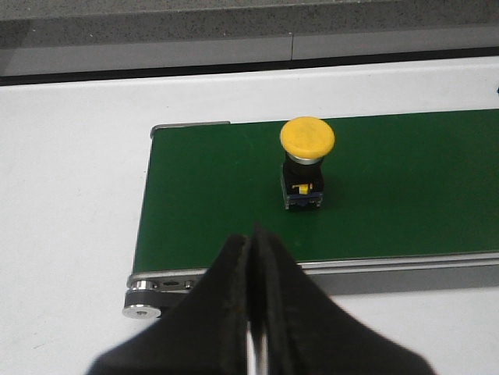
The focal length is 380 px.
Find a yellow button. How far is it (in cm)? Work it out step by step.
Pixel: (307, 137)
Edges: (280, 137), (334, 137)
Size in the image = 334 - 280 = 54 px
Actual size ≈ 3.7 cm
Depth = focal length · actual size / size in the image = 380 · 3.7 / 54 = 26.0 cm
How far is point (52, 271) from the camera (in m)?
0.363
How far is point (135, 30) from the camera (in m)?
0.475
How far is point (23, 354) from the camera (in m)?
0.319
